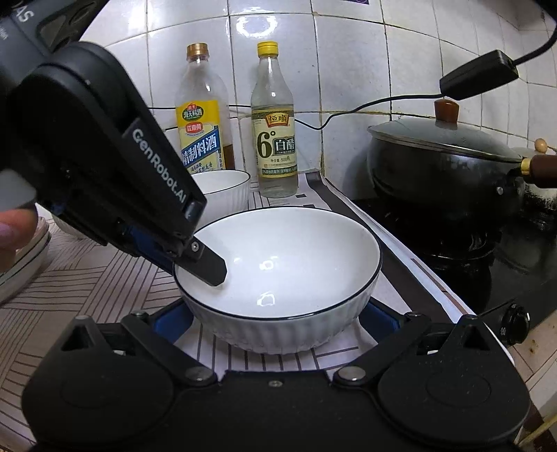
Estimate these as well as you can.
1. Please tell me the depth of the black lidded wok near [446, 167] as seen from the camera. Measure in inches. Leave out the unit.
9.5
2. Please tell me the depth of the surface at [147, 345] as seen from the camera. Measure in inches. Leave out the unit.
2.6
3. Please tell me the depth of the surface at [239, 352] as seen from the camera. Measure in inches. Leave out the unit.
6.3
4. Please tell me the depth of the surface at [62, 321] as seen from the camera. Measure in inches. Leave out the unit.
7.2
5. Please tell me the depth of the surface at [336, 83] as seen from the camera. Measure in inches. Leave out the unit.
16.4
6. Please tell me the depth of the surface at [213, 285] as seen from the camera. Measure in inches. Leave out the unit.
5.8
